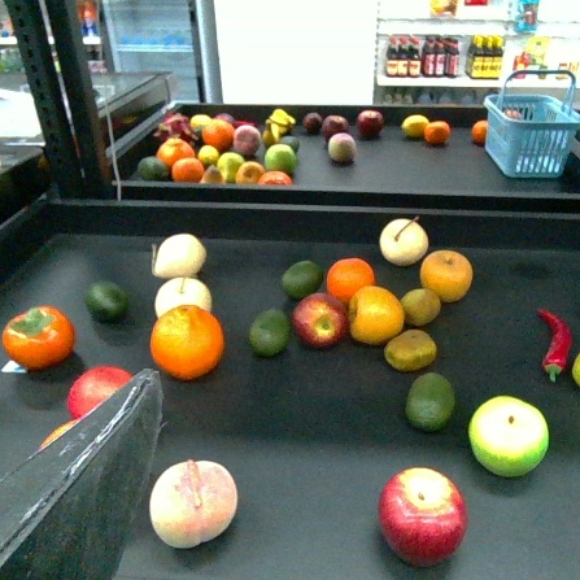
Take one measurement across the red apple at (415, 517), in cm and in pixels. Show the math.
Actual span: about 8.1 cm
Edges: (379, 517), (466, 517)
Apparent span = 466 - 379 = 87 px
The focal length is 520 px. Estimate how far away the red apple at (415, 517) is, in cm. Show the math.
Distance = focal length * actual span / apparent span = 520 * 8.1 / 87 = 48.4 cm
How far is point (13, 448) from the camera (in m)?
0.608
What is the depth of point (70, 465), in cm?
7.2
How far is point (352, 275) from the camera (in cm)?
83.8
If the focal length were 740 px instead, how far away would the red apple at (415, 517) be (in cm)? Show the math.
Distance = focal length * actual span / apparent span = 740 * 8.1 / 87 = 68.9 cm
